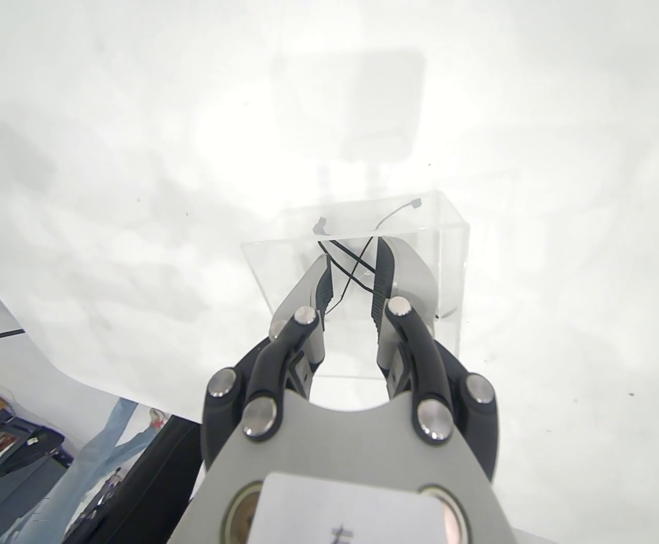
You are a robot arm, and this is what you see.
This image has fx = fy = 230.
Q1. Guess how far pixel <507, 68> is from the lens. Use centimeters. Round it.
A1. 9 cm.

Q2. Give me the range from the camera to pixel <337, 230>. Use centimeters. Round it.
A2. 14 cm.

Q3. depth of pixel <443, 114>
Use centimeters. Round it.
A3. 10 cm.

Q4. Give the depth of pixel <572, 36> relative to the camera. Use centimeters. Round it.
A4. 8 cm.

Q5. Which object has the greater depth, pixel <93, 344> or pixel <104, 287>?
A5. Pixel <93, 344>.

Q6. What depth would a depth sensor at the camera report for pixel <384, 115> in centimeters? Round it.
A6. 11 cm.

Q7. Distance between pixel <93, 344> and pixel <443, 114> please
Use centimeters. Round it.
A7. 40 cm.

